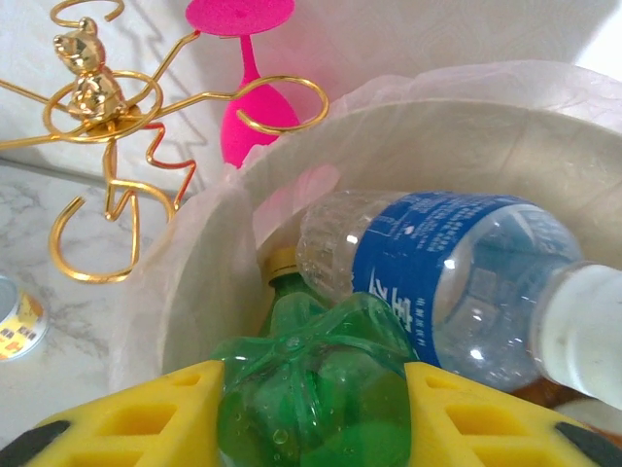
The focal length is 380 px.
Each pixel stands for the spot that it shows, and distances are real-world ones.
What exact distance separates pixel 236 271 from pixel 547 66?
0.194m

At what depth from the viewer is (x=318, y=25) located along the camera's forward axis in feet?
1.039

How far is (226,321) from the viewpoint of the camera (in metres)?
0.181

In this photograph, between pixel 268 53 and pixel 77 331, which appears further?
pixel 77 331

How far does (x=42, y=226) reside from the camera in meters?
0.541

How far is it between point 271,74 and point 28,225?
1.412 feet

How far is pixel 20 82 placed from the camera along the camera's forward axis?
47.4 centimetres

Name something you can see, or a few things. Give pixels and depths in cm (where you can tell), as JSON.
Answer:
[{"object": "yellow-capped bottle", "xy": [282, 260], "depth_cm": 20.7}, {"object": "blue-labelled bottle", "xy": [437, 282]}]

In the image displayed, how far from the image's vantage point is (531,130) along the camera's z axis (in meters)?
0.206

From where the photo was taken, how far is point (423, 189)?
0.806 feet

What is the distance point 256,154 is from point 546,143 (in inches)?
6.23

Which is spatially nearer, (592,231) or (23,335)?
(592,231)

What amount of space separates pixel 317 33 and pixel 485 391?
32.1cm

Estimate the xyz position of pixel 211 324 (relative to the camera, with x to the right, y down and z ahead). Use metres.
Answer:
(-0.044, 0.038, 0.168)

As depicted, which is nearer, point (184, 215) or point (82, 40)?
point (184, 215)

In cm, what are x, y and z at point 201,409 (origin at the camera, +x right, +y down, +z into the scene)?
(-2.1, 3.4, 7.4)

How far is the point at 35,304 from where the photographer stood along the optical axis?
0.439 m

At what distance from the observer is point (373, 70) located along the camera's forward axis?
0.336m
